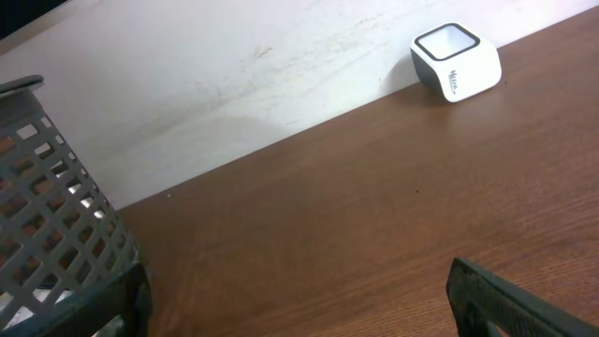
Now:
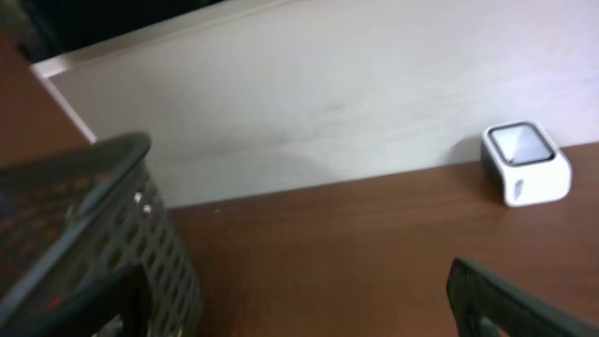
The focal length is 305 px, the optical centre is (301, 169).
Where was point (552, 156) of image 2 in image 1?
[477, 42]
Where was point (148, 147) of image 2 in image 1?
[35, 81]
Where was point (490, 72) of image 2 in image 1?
out of view
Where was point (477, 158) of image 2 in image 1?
[416, 78]
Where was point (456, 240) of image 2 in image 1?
[405, 144]
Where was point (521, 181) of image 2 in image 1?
[454, 71]
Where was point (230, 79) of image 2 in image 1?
[149, 44]
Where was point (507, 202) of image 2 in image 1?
[447, 99]
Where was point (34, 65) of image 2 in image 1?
out of view
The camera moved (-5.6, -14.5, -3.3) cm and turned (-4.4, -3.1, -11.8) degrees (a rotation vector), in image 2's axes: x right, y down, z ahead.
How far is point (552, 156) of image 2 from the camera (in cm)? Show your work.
Match in image 1: (477, 42)
Lens distortion: small
With the camera's turn undone = (477, 42) rotated by (4.4, 3.1, 11.8) degrees = (532, 52)
Parallax in y = 52 - 156 = -104 px
Pixels from centre = 52 - 169 = -117 px
Depth = (focal length × move down - pixels from centre × move ahead) / parallax = (305 × (-14.5) - (-117) × (-3.3)) / (-104) = (-4422.5 - 386.1) / (-104) = -4808.6 / (-104) = 46.2 cm
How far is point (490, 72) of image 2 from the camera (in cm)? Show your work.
Match in image 1: out of view, so can't triangulate
Depth ≈ 50.8 cm
